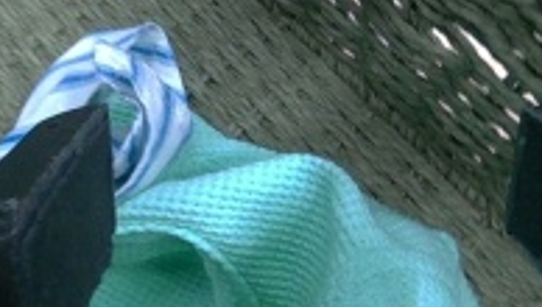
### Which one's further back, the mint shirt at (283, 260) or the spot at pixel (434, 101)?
The more distant is the spot at pixel (434, 101).

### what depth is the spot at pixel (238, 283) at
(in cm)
The depth is 15.2 cm.

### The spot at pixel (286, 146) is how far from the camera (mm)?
About 207 mm from the camera.

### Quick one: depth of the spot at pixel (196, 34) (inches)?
Close to 8.5 in.

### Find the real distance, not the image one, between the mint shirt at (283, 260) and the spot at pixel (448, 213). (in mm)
roughly 79 mm

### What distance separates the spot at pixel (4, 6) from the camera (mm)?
Its depth is about 216 mm.

